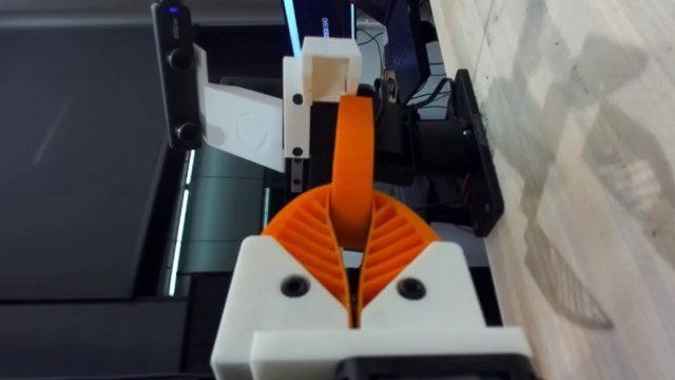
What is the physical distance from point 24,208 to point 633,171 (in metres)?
3.177

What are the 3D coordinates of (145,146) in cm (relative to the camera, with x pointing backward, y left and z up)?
(-275.0, 140.6, 27.4)

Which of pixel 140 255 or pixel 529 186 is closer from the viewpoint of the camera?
pixel 529 186

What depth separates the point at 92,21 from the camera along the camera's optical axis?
323.4 cm

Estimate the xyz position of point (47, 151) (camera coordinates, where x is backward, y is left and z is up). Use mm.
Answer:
(-2686, 2052, 231)

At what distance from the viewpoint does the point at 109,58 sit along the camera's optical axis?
3.091 metres

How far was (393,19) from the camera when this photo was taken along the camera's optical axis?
3.291 feet

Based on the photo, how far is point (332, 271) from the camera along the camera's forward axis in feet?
0.399

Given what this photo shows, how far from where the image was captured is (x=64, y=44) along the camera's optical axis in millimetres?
3117

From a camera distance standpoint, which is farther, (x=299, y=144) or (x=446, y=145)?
(x=446, y=145)

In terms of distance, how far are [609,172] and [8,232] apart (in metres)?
3.143

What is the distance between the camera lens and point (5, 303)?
7.029 ft

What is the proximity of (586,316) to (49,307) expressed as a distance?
2656 mm

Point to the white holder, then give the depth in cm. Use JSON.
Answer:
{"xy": [324, 86], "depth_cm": 22.4}

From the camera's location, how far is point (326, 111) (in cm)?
27.2

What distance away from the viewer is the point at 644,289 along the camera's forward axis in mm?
197

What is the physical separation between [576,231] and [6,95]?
379.2 cm

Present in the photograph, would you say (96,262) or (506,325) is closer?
(506,325)
